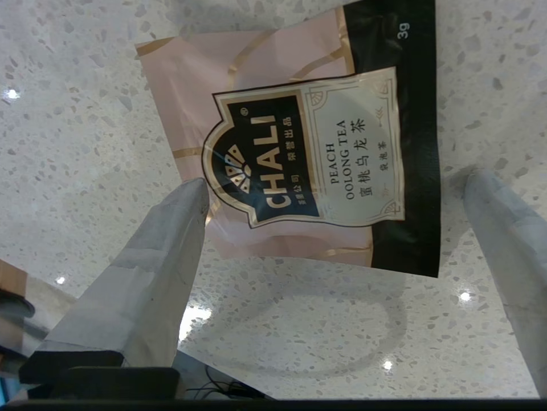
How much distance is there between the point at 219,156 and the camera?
0.419ft

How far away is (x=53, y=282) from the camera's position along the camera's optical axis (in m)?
0.188

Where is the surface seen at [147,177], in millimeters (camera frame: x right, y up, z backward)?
(-47, 10, -143)

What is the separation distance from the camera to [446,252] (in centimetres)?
12.8

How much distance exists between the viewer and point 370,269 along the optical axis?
5.49 inches

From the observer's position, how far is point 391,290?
142 mm

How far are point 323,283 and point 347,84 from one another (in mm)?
79

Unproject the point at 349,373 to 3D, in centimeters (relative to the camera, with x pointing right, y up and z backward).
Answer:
(3.6, -8.0, -17.2)

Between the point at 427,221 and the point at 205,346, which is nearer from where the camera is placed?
the point at 427,221

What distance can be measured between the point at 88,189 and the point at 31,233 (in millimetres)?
45

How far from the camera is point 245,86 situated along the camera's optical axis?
113 mm

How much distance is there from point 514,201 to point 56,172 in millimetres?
164

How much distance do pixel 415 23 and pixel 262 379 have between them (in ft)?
0.565

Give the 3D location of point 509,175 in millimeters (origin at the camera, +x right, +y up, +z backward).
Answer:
(74, 9, -110)

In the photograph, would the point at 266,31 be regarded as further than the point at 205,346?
No

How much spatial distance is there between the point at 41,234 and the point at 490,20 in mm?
190

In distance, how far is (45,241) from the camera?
175 millimetres

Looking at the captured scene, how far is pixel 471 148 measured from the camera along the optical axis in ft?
0.357

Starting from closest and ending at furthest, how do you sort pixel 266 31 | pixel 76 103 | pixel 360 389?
pixel 266 31, pixel 76 103, pixel 360 389

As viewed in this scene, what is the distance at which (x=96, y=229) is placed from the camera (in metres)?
0.163

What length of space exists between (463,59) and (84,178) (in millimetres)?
140

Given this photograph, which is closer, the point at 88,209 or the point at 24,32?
the point at 24,32

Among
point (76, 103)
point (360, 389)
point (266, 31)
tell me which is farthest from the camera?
point (360, 389)
